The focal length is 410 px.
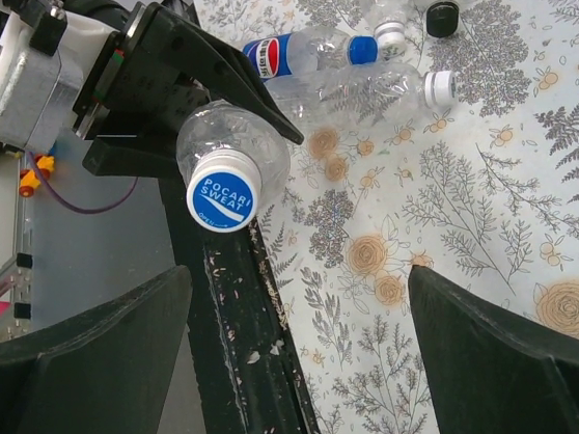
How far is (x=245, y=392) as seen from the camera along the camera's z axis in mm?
433

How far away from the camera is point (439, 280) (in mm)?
122

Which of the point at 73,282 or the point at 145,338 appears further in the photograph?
the point at 73,282

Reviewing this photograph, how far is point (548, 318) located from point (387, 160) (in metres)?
0.20

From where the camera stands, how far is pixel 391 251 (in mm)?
380

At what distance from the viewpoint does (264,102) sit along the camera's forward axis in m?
0.28

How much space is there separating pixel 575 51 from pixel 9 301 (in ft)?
3.18

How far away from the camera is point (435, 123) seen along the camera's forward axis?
0.39 meters

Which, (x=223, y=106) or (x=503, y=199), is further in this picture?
(x=503, y=199)

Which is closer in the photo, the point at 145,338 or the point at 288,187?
the point at 145,338

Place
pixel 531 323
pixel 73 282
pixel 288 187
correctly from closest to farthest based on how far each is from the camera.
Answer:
1. pixel 531 323
2. pixel 288 187
3. pixel 73 282

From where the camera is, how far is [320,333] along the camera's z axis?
0.40 m

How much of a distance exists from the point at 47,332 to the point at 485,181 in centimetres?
34.7

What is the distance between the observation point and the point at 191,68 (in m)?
0.23

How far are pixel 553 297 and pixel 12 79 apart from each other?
35.1 cm

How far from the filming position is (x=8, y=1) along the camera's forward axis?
158mm

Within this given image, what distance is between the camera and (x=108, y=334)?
88 millimetres

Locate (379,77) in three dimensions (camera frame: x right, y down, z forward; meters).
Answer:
(0.096, -0.149, 0.433)

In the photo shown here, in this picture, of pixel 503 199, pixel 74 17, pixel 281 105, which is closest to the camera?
pixel 74 17

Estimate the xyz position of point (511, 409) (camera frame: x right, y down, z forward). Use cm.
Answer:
(4.2, 3.6, 7.4)

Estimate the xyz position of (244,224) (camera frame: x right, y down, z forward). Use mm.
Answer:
(-19, 3, 170)

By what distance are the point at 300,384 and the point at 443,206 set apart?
222mm

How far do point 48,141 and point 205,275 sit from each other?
1.158 ft
